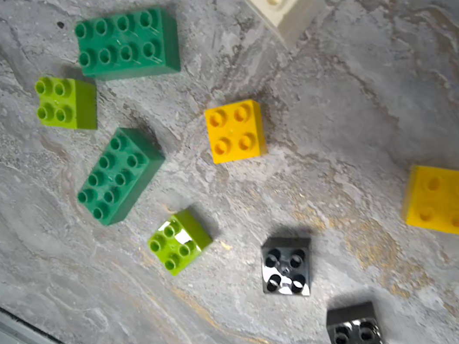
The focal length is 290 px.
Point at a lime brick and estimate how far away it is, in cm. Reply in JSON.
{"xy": [179, 241], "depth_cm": 20.3}
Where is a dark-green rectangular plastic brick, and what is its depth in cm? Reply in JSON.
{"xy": [127, 42], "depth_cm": 18.6}
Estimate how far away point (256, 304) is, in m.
0.22
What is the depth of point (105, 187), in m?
0.21
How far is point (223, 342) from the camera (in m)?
0.23
